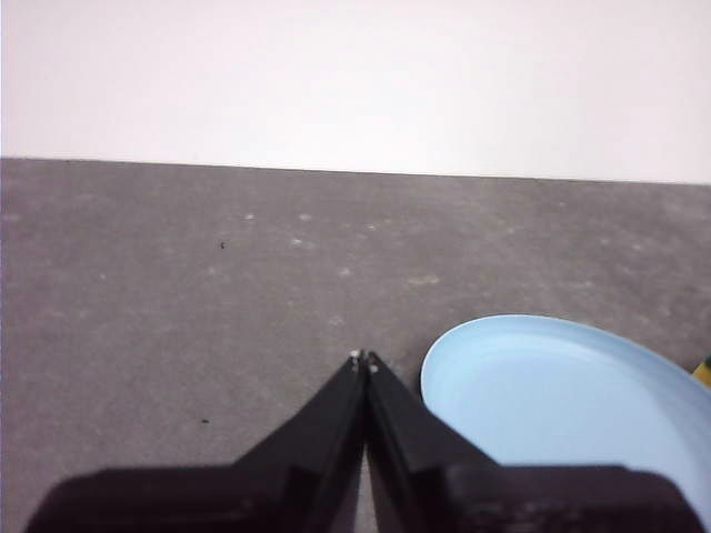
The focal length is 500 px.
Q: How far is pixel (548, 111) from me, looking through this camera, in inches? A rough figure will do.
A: around 32 inches
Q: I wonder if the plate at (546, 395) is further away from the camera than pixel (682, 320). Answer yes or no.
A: no
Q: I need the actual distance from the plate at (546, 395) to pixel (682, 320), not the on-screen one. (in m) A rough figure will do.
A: around 0.22 metres
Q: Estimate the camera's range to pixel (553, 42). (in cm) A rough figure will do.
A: around 76 centimetres
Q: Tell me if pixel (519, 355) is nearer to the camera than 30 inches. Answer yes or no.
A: yes
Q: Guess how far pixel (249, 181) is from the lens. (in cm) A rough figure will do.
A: around 69 centimetres
